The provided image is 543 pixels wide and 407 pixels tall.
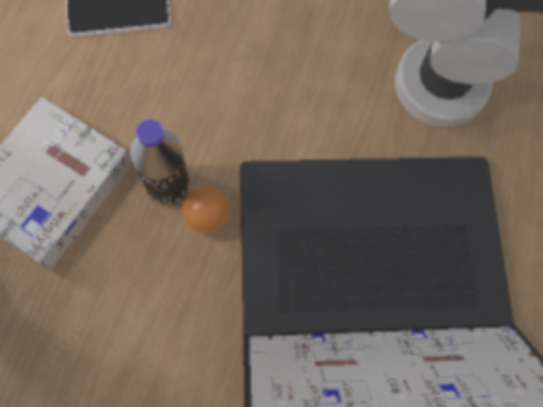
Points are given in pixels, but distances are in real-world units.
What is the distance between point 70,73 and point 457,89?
56.0 centimetres

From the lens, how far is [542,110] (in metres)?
0.995

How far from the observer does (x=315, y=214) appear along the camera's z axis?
0.923 metres

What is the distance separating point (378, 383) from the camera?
0.760 m

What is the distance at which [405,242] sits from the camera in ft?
3.000

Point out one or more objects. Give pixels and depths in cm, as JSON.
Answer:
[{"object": "laptop", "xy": [384, 310], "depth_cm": 88.8}, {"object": "bottle", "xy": [160, 164], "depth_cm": 79.2}, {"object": "box", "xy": [45, 183], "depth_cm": 88.5}, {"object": "phone", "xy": [118, 10], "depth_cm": 101.0}]

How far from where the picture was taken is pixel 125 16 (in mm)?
1008

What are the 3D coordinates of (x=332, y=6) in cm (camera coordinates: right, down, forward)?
(9.7, -30.9, 103.5)

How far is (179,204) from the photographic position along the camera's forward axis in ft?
3.061

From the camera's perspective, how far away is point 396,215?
92.6 cm

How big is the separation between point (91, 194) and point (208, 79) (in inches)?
9.72

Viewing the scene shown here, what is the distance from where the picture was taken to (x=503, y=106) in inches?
39.15

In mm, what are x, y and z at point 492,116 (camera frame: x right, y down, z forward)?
(330, -130, 989)
